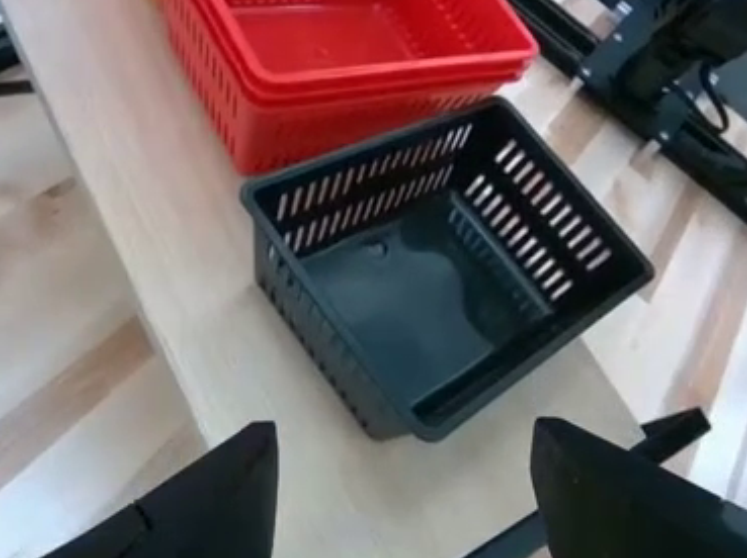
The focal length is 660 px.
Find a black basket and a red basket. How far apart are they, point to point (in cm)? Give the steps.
Black basket: pixel (448, 259), depth ≈ 32.4 cm
Red basket: pixel (335, 87), depth ≈ 25.4 cm
Gap across the image ≈ 8.0 cm
Depth gap = 32.4 − 25.4 = 7.0 cm
Total distance = √(gap across the image² + depth gap²) = √(8.0² + 7.0²) = 10.6 cm
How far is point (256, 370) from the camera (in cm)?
26.1
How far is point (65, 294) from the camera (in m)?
0.40
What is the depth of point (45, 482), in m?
0.35
